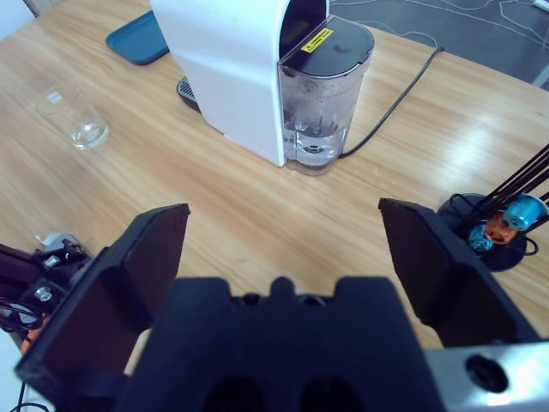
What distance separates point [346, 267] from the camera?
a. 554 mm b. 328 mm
b.

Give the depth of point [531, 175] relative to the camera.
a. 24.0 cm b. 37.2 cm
a.

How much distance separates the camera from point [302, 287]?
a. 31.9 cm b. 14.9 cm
a.

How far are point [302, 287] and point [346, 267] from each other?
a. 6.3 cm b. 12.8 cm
a.

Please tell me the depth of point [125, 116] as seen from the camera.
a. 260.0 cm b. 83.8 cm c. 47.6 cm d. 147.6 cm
c.

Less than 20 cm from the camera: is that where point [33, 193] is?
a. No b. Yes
a.

